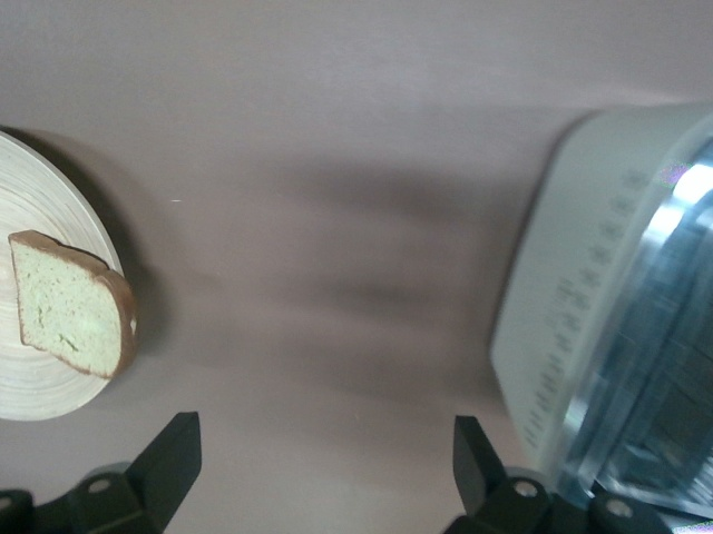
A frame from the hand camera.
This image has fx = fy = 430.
- Where does the bread lie, in inches, relative to the point between the gripper's closed fingertips? Use camera axes x right, y down, z forward.
= (-9.7, -1.0, 8.7)
